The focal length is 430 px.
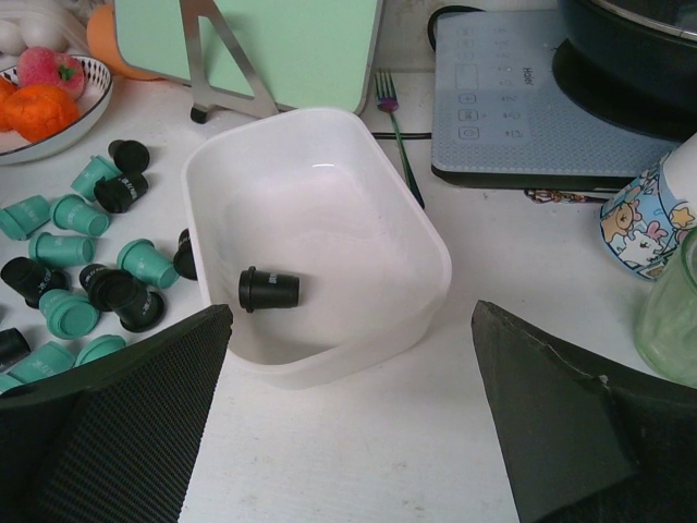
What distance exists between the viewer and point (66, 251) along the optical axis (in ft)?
1.221

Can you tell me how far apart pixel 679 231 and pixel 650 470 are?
0.273 m

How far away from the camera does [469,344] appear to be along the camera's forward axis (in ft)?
1.015

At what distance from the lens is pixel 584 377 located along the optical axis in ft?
0.269

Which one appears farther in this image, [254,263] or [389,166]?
[254,263]

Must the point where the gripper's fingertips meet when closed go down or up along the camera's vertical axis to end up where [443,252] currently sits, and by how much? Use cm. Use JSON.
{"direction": "up", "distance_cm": 2.6}

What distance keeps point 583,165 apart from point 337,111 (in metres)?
0.212

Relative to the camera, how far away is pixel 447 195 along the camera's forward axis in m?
0.399

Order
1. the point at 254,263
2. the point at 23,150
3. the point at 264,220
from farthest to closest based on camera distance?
the point at 23,150, the point at 264,220, the point at 254,263

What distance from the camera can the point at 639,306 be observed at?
1.032 feet

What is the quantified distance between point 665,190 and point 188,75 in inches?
18.10

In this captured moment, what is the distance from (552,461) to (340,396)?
21.7cm

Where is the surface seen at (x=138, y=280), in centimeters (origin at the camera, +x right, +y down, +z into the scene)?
(-17.8, 1.4, 35.6)

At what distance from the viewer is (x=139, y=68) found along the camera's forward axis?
0.506 meters

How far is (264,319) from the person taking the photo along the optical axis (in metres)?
0.335

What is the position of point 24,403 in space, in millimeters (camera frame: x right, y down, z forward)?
(-49, 21, 64)

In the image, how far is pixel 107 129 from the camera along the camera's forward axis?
20.27 inches

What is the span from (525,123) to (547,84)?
0.214 ft

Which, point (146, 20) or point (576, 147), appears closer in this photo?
point (576, 147)

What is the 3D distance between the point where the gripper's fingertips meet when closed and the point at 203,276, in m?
0.166

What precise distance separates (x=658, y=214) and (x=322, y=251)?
24.5 centimetres

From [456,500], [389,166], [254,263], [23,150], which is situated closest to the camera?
[456,500]

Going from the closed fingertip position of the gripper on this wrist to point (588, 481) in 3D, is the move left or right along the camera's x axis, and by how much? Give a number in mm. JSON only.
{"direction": "right", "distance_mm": 49}

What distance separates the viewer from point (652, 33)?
280 mm

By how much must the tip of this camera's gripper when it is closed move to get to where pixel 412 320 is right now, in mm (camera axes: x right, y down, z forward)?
(42, 16, 110)

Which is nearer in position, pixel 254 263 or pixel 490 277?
pixel 490 277

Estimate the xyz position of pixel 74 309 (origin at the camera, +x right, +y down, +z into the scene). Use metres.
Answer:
(-0.215, 0.036, 0.329)
